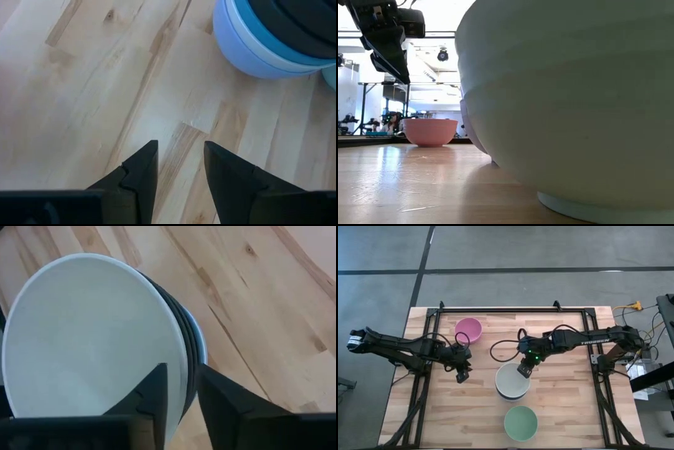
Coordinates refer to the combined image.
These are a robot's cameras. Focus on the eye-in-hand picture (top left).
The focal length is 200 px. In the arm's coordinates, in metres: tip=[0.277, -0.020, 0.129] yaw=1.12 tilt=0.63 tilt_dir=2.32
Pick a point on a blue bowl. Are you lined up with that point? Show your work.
Blue bowl: at (255, 53)
Where the gripper would land if lowered vertically: (144, 156)
Error right in the picture ~ 0.086 m
Error up in the picture ~ 0.091 m
Picture right, in the arm's axes = (cos(yaw), sin(yaw)) = (cos(1.12), sin(1.12)) = (0.436, 0.900)
Picture up, in the arm's axes = (-sin(yaw), cos(yaw)) = (-0.900, 0.436)
Move = error right * picture right + error up * picture up = 0.086 * (0.436, 0.900) + 0.091 * (-0.900, 0.436) = (-0.044, 0.117) m
Goal = tip + move = (0.277, -0.020) + (-0.044, 0.117) = (0.233, 0.097) m
Distance to move = sqrt((-0.044)**2 + 0.117**2) = 0.125 m
Lined up (within 0.02 m)? 0.125 >= 0.02, so no
